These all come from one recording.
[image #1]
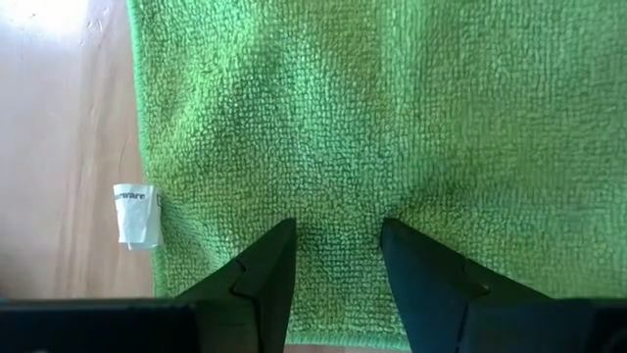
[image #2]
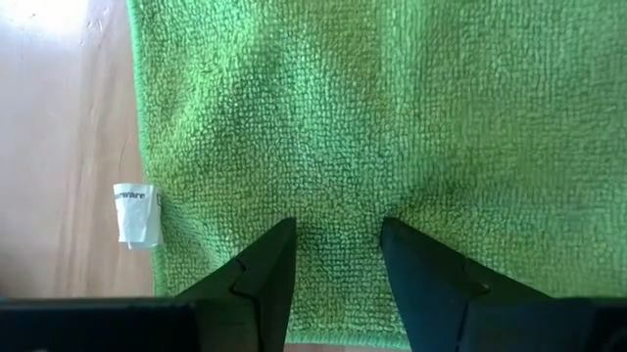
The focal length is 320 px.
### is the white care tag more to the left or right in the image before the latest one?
Left.

